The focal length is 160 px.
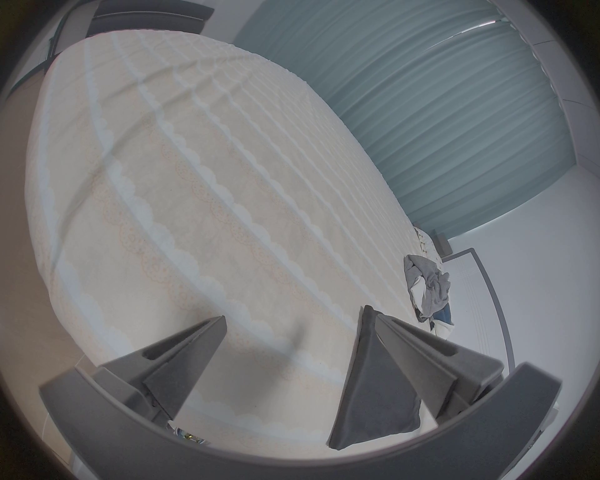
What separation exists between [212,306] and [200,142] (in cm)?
18.1

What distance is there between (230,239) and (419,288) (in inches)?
23.14

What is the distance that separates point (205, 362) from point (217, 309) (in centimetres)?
4.9

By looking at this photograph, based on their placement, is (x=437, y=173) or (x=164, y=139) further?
(x=437, y=173)

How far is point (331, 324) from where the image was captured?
18.9 cm

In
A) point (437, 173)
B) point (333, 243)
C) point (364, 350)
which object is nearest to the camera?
point (364, 350)

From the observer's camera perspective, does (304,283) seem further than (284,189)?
No

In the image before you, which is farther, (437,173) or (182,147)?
(437,173)

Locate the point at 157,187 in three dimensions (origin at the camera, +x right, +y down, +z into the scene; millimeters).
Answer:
(-125, -46, 111)

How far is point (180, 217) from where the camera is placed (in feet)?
0.392

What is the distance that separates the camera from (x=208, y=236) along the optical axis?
0.132 metres

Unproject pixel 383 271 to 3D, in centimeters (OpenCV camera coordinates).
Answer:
(20.7, 7.7, 36.4)

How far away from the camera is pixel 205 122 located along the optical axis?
0.172 meters

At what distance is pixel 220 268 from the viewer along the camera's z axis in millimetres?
129

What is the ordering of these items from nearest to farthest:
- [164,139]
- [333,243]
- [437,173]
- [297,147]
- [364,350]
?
1. [164,139]
2. [364,350]
3. [333,243]
4. [297,147]
5. [437,173]

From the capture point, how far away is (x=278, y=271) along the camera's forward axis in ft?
0.555

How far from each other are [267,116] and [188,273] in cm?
33.7

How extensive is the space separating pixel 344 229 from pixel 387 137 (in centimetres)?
142.0

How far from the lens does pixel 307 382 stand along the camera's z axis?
134 millimetres

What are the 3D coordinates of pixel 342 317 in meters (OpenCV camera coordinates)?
(0.060, 0.107, 0.207)

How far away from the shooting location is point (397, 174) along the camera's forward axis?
1.304m

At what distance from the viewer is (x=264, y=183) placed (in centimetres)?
20.5

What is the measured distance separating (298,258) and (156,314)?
0.152 m
